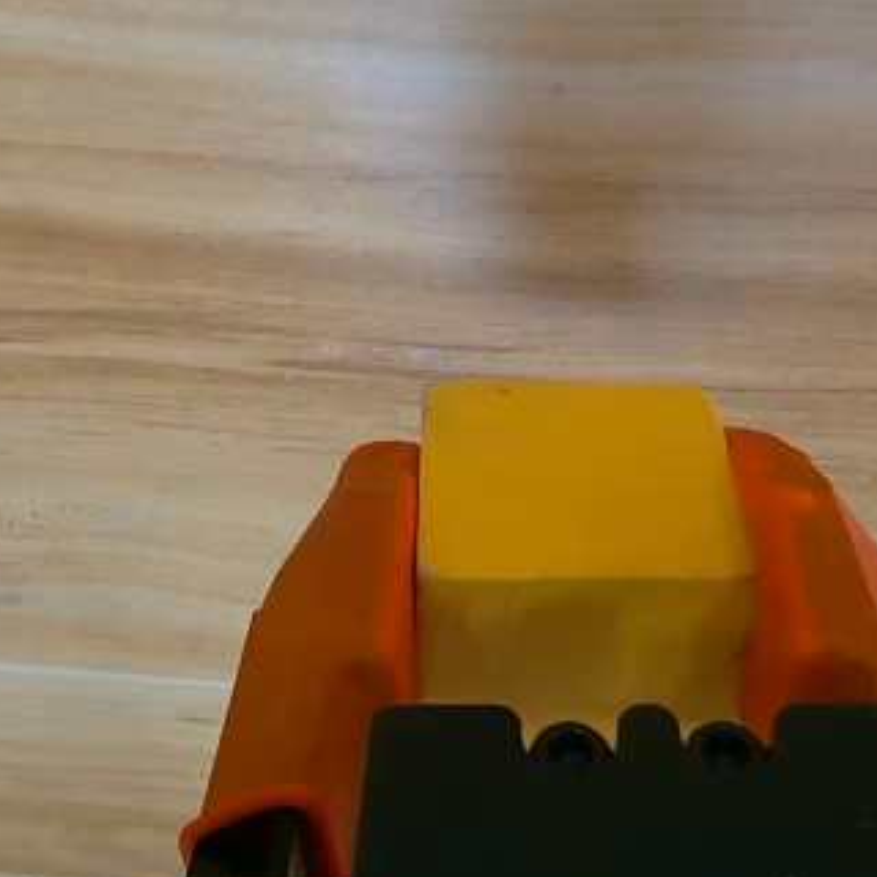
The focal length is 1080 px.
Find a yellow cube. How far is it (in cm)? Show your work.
Position in the image: (585, 554)
Opposite edges: (417, 559), (749, 559)
Apparent span = 749 - 417 = 332 px
True span ~ 3.8 cm
Depth = focal length * true span / apparent span = 1080 * 3.8 / 332 = 12.4 cm
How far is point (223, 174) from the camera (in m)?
0.20
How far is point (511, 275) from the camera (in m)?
0.21
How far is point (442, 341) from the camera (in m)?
0.22
